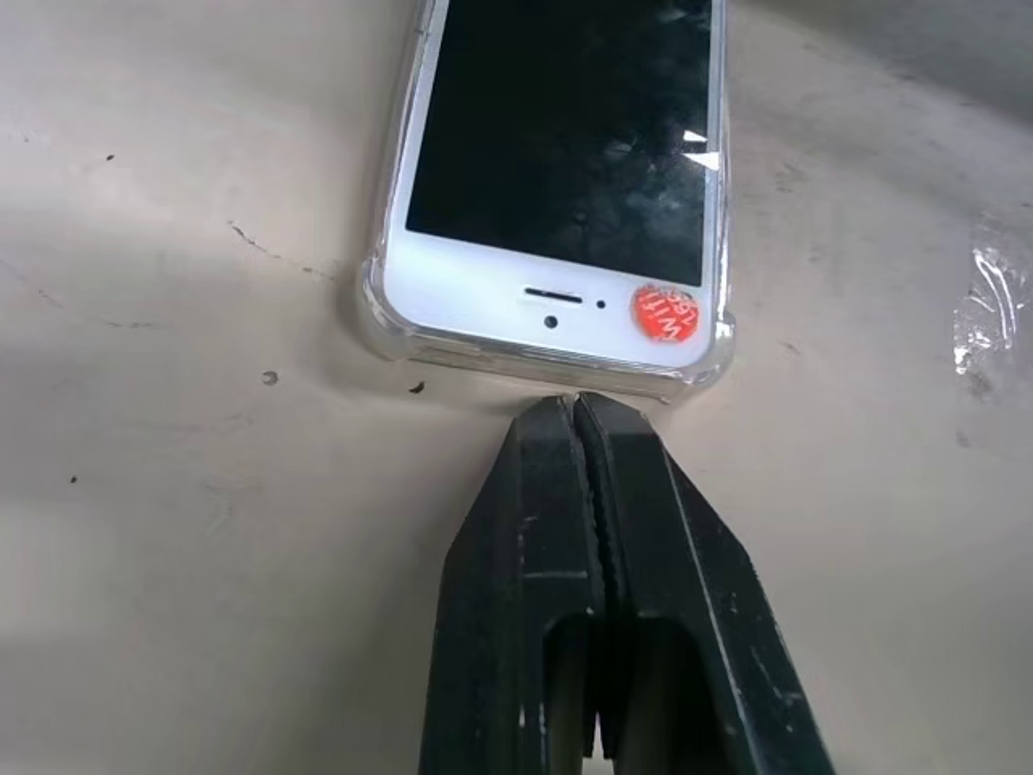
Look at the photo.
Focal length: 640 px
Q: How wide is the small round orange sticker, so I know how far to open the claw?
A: 12 millimetres.
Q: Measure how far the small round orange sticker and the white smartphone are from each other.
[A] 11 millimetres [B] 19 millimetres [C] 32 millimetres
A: [C]
